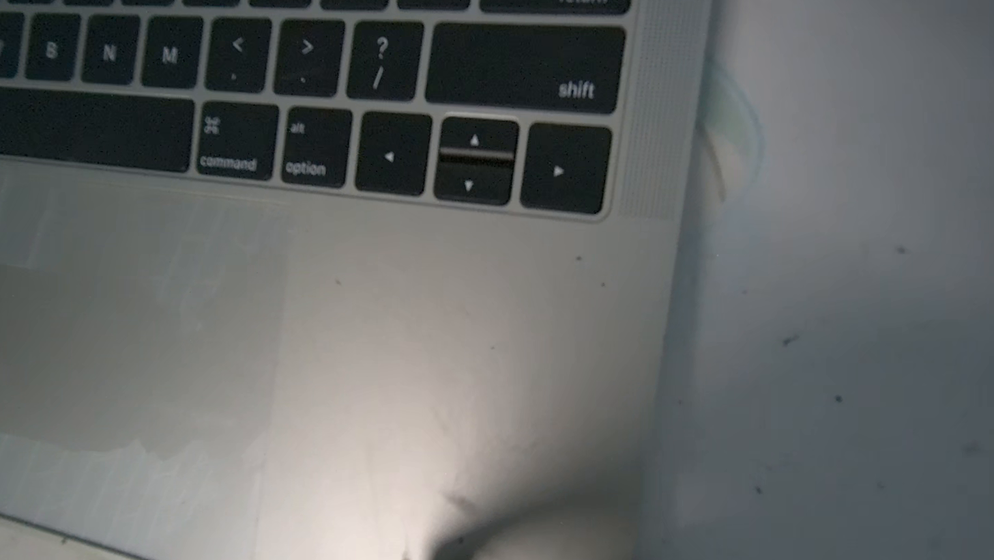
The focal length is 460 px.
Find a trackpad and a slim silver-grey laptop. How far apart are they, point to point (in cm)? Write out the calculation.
Trackpad: at (74, 324), depth ~ 12.4 cm
Slim silver-grey laptop: at (270, 164), depth ~ 11.1 cm
Gap across the image ~ 7.0 cm
Depth gap = 12.4 - 11.1 = 1.3 cm
Distance = sqrt(gap across the image**2 + depth gap**2) = sqrt(7.0**2 + 1.3**2) = 7.1 cm
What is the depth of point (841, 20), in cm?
9.1
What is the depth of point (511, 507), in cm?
9.7
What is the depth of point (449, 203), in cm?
10.1
